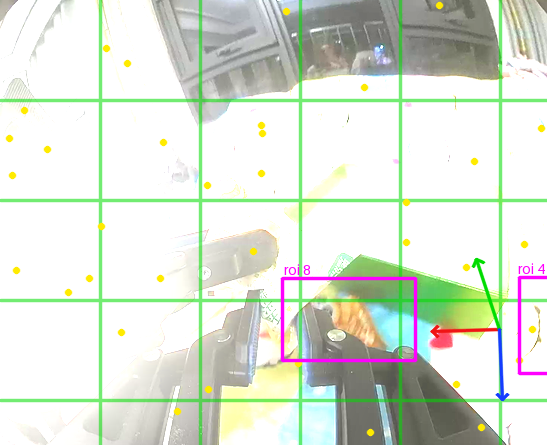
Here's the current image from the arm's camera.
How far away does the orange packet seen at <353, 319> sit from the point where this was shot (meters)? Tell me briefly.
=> It's roughly 0.189 m from the lens.
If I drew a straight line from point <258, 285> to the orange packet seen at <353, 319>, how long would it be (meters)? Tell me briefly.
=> approx 0.126 m
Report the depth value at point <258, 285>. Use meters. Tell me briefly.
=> The depth is 0.110 m.
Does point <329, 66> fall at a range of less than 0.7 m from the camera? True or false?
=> false
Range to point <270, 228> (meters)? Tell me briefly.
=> It's about 0.108 m away.
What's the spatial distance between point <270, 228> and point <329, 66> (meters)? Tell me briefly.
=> Straight line: 1.252 m.
